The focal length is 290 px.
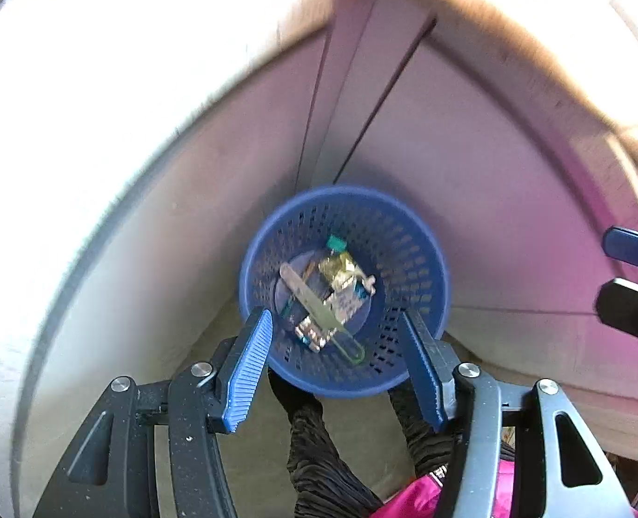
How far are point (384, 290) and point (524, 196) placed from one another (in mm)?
322

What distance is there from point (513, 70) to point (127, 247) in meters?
0.258

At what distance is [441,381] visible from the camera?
73 millimetres

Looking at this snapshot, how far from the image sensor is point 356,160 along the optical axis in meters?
0.390

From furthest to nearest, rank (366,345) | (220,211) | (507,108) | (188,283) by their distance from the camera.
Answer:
(366,345) → (188,283) → (220,211) → (507,108)

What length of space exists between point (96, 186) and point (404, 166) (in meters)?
0.327

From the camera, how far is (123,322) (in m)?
0.184

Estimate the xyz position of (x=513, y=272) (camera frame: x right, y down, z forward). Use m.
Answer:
(0.267, 0.023, 0.329)

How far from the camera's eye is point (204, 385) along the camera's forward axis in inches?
2.85

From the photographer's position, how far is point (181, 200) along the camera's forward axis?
0.160 meters

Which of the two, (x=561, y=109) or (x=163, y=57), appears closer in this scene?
(x=163, y=57)

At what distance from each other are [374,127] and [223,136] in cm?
20.7

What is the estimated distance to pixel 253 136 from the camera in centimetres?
18.4

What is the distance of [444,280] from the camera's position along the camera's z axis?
1.116ft

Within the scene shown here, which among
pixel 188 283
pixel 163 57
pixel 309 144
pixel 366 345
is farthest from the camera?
pixel 366 345

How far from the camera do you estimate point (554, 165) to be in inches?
6.42

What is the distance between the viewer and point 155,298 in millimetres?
223

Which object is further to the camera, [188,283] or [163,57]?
[188,283]

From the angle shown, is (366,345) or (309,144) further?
(366,345)

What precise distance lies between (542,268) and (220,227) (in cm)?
36.9

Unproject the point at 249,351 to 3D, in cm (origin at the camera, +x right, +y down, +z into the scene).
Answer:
(-2.3, 3.1, 9.0)

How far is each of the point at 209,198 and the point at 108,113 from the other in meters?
0.135

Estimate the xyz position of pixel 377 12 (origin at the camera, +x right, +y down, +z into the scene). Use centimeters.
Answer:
(4.3, -19.1, 15.8)
